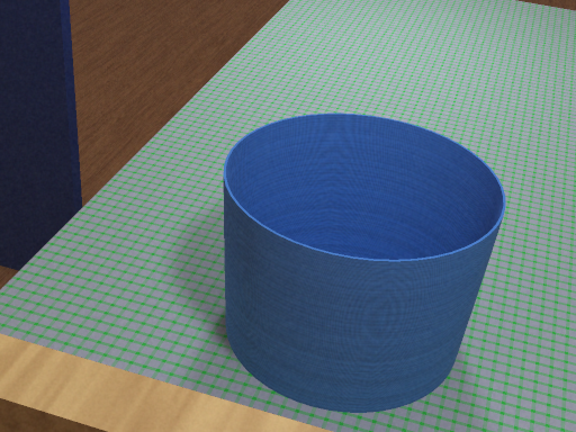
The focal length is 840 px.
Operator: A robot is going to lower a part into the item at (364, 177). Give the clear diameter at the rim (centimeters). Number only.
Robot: 25.0
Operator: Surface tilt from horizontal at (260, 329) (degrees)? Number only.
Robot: 87
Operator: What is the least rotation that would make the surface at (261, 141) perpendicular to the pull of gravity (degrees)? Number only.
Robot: 88
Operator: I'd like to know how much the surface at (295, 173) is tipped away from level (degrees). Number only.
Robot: 87
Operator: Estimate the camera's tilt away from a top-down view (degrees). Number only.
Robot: 57
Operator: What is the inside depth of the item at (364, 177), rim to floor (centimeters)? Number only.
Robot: 17.3
